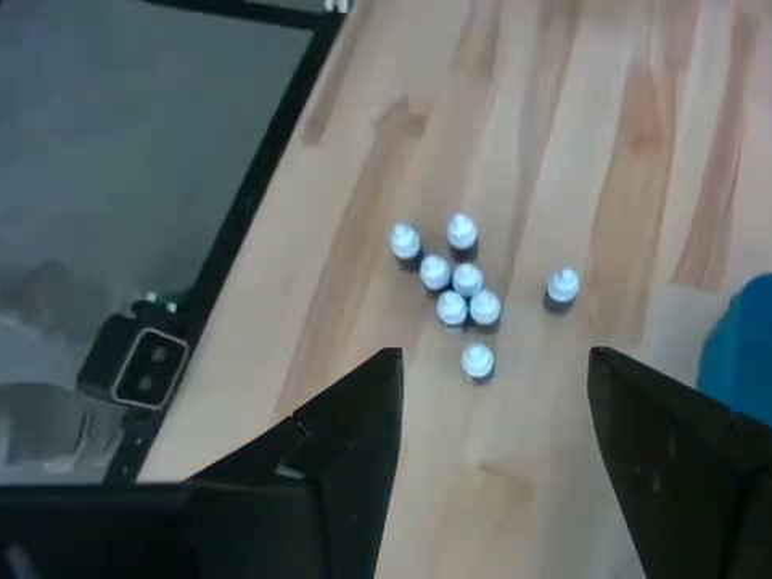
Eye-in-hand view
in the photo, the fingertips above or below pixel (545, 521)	above
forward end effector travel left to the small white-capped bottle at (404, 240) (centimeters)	21
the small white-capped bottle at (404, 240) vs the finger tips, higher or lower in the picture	higher
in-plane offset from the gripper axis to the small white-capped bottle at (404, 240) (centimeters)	left by 4 / down by 3
